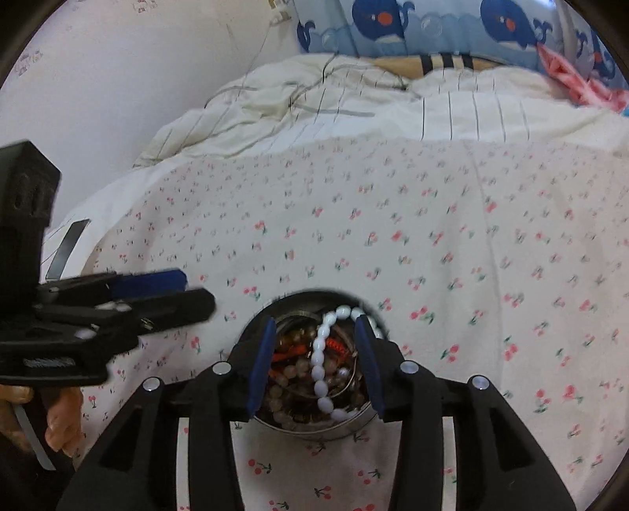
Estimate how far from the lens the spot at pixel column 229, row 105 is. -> The camera is 58.0 centimeters from the spot at pixel column 229, row 105.
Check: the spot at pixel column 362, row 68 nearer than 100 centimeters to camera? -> Yep.
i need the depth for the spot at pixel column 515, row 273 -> 14.9 centimeters or so.
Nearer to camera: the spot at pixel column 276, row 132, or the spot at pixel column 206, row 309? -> Should be the spot at pixel column 206, row 309.
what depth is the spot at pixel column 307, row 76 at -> 62.9 centimeters, roughly.
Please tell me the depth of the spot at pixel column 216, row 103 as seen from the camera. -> 57.7 centimeters, roughly.
